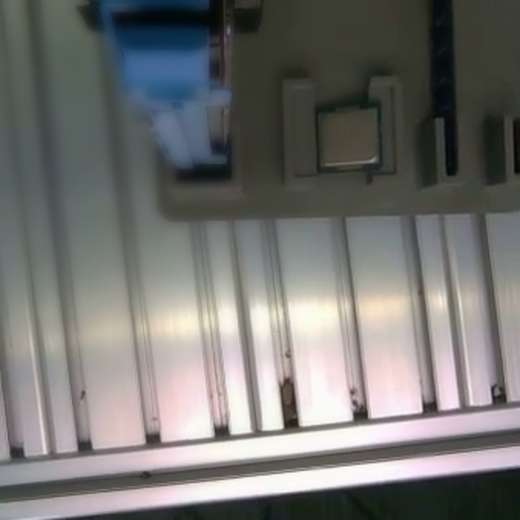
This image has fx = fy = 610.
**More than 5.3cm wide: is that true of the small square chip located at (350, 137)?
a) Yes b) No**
b

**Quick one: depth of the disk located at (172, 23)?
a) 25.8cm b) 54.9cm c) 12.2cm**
c

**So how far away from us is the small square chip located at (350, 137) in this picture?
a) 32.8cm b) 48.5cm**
a

